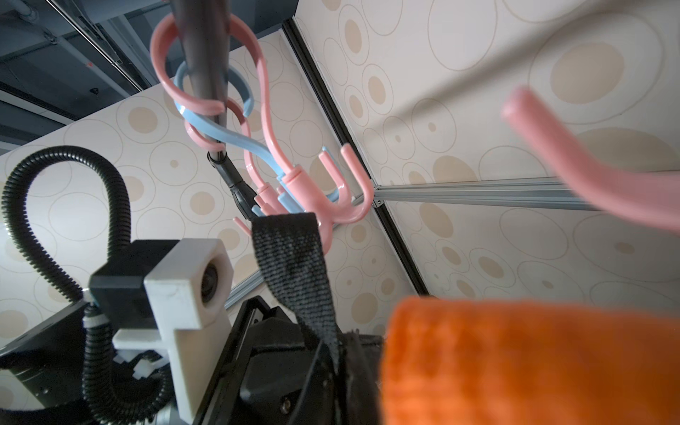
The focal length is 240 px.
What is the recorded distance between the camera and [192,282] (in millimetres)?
96

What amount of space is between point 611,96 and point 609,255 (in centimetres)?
21.3

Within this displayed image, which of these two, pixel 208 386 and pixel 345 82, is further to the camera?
pixel 345 82

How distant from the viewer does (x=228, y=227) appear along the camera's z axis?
2.150 feet

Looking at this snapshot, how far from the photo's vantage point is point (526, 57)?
28.1 cm

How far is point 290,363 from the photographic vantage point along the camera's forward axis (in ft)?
0.43

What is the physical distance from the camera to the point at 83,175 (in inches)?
21.21

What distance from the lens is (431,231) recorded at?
66.2cm

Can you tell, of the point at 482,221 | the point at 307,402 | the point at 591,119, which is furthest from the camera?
the point at 482,221

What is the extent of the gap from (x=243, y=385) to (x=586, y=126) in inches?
15.97

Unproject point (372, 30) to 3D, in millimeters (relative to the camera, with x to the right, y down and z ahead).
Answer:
(64, -318, 448)

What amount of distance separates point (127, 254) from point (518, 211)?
19.83 inches

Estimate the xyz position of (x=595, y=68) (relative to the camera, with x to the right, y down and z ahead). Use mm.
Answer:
(261, -135, 240)

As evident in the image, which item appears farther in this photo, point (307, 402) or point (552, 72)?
point (552, 72)

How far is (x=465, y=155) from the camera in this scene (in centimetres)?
43.0

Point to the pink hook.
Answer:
(345, 205)

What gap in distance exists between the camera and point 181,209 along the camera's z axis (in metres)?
0.61

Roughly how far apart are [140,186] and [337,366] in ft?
2.31
